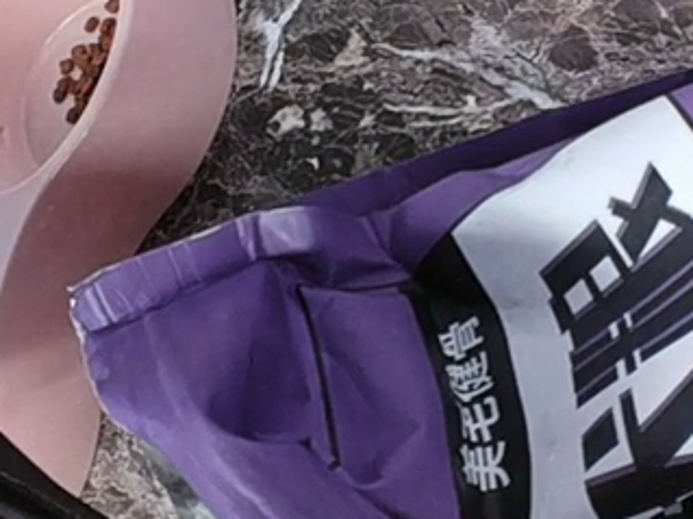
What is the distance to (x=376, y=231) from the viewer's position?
137 mm

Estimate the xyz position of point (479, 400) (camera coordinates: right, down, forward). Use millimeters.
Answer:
(19, 21, 108)

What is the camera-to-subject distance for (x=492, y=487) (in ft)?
0.33

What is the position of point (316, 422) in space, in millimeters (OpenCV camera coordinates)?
(-4, 22, 99)

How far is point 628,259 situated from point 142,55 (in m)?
0.22

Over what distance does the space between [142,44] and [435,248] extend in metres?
0.18

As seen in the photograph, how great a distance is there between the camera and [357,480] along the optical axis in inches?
3.68

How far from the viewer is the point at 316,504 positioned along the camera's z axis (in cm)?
8.5

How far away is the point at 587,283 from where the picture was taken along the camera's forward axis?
105 millimetres

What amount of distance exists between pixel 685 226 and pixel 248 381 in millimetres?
64

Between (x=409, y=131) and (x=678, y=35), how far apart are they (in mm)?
98

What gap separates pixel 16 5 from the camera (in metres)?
0.33

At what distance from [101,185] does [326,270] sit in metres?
0.18

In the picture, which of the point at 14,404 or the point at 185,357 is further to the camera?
the point at 14,404

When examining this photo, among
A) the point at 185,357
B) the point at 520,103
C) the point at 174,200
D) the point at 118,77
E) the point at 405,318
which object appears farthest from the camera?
the point at 174,200

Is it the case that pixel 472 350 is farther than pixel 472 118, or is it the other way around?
pixel 472 118

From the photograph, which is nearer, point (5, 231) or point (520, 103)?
point (520, 103)

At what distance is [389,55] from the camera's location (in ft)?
0.87

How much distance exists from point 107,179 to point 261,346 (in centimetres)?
19.5

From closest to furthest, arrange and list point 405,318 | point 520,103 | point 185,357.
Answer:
point 185,357 < point 405,318 < point 520,103

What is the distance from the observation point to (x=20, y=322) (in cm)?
27.8

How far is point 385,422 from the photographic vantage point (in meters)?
0.10

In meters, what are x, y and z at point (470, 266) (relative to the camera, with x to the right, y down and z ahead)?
(0.020, 0.001, 0.122)
